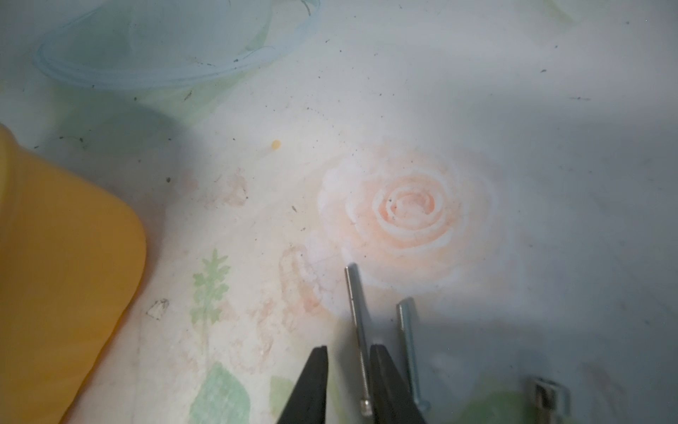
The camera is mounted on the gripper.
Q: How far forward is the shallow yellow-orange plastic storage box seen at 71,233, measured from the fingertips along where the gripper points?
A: 21 mm
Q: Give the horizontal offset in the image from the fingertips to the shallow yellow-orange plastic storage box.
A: Left 111 mm
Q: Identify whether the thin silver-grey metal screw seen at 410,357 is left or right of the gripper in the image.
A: Right
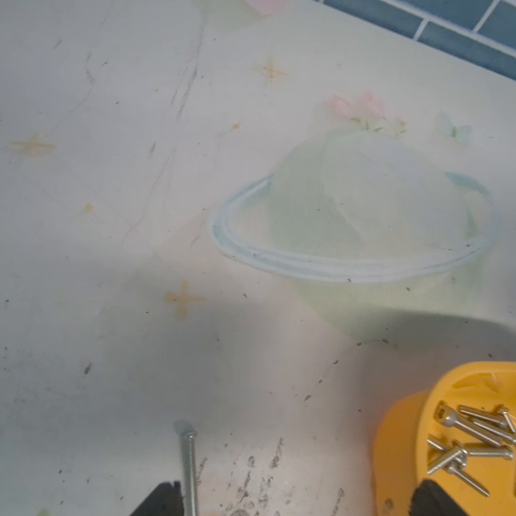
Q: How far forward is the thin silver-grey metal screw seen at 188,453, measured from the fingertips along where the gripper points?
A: 62 mm
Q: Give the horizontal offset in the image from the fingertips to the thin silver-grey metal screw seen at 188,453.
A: Left 59 mm
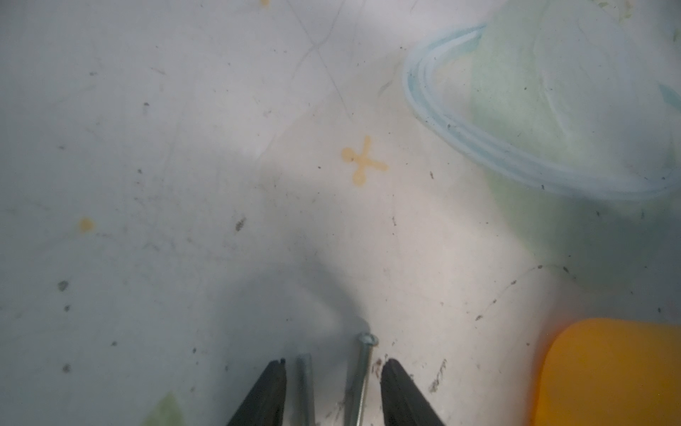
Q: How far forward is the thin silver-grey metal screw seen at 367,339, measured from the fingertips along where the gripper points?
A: 13 mm
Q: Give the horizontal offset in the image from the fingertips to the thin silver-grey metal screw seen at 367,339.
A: Right 15 mm
